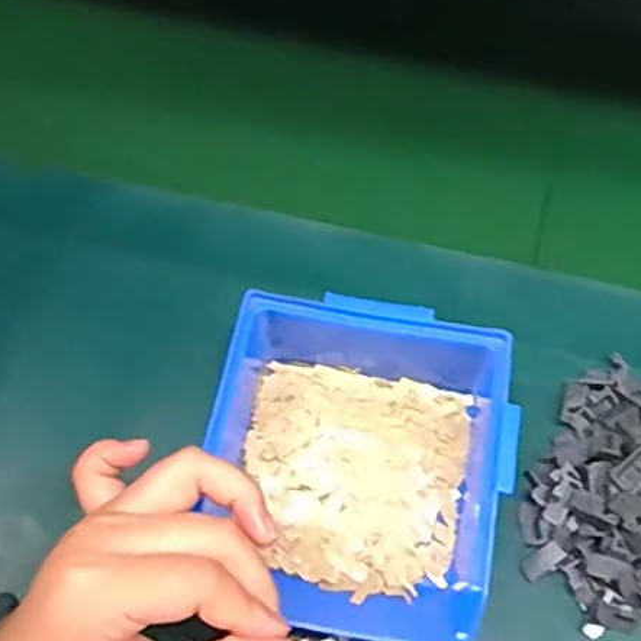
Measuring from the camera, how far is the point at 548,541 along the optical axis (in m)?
0.376

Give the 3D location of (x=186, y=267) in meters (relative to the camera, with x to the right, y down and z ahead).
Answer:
(-0.076, -0.030, 0.478)

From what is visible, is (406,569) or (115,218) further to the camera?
(115,218)

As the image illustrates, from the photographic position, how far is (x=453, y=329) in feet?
1.202

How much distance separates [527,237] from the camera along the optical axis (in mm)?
477

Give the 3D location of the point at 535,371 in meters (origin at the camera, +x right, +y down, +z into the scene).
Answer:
(0.109, 0.026, 0.418)

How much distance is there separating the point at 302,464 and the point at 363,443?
0.031m

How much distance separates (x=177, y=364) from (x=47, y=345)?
0.074 metres

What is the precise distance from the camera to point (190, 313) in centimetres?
47.1

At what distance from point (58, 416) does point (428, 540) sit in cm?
21.4

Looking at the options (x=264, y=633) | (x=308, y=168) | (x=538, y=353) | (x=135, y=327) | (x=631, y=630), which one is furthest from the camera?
(x=308, y=168)

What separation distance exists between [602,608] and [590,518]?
0.129 feet

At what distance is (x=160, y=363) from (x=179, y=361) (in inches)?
0.42

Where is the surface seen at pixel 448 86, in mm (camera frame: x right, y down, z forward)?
(81, -147, 529)

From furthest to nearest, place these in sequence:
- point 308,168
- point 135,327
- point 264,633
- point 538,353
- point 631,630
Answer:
point 308,168 > point 135,327 > point 538,353 > point 631,630 > point 264,633

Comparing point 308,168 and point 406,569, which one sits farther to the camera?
point 308,168

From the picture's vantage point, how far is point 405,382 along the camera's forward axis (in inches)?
16.33

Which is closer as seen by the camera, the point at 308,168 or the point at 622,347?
the point at 622,347

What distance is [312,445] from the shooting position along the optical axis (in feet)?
1.298

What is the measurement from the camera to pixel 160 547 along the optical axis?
0.279 m

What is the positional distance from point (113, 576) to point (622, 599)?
0.227m

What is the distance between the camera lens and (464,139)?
0.514m

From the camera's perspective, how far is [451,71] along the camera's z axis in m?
0.532
